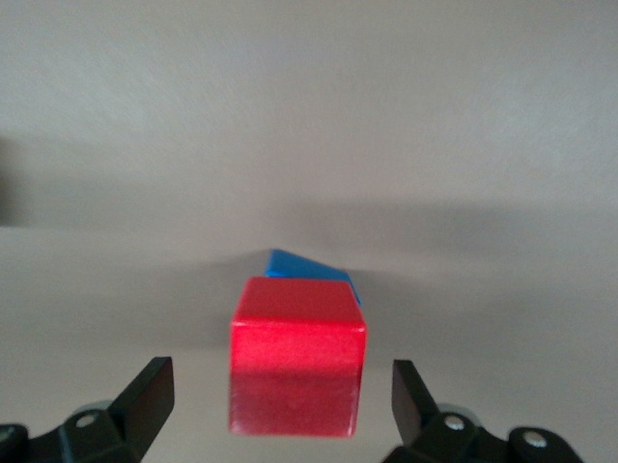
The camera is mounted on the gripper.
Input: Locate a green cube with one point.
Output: can't see any green cube
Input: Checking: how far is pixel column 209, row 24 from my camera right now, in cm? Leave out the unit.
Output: 19.6
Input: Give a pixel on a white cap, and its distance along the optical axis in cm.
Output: no white cap visible
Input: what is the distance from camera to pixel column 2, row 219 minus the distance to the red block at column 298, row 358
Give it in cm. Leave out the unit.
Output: 7.7
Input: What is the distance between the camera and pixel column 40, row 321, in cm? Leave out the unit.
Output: 22.7
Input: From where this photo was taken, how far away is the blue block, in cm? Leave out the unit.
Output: 22.0
